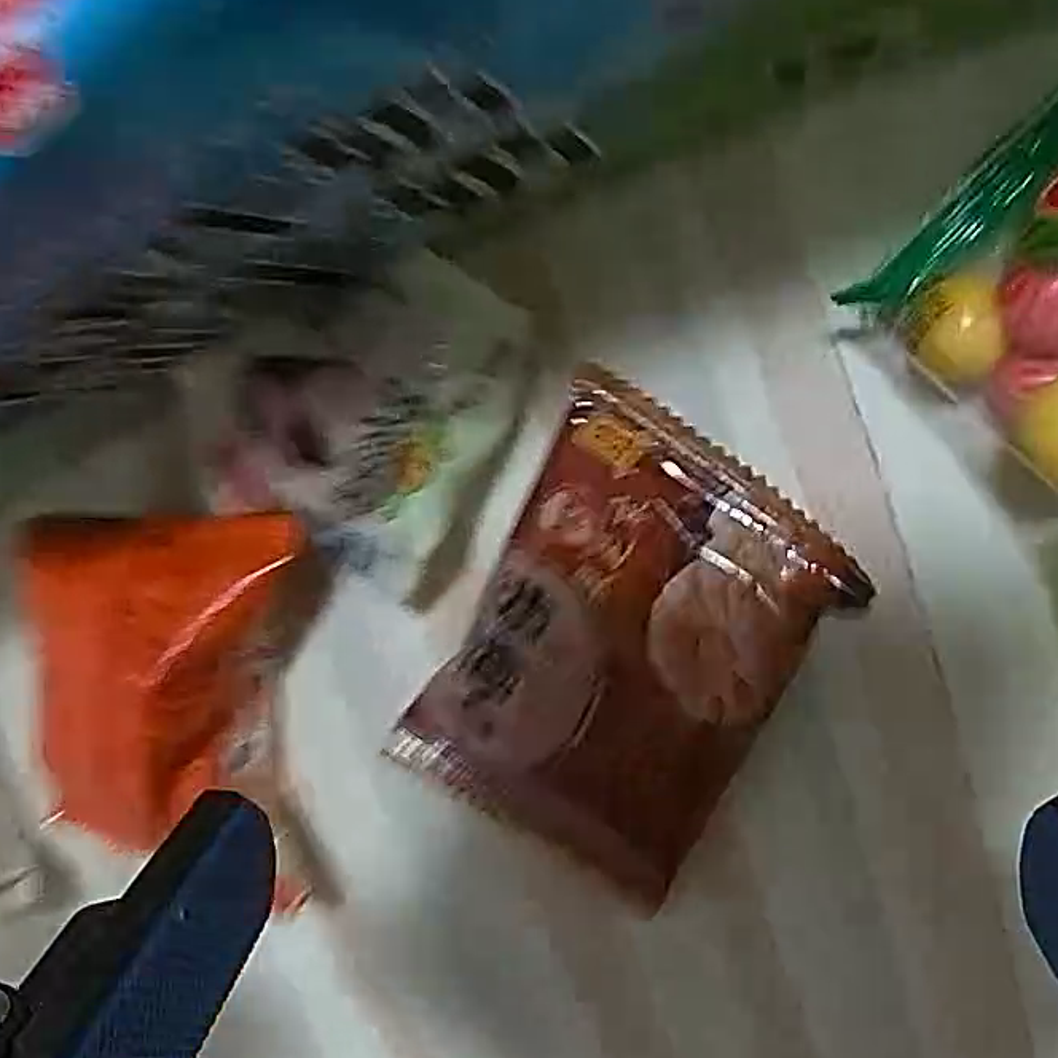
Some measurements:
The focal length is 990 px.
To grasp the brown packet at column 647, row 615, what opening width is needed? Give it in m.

0.053

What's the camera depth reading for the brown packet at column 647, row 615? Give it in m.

0.164

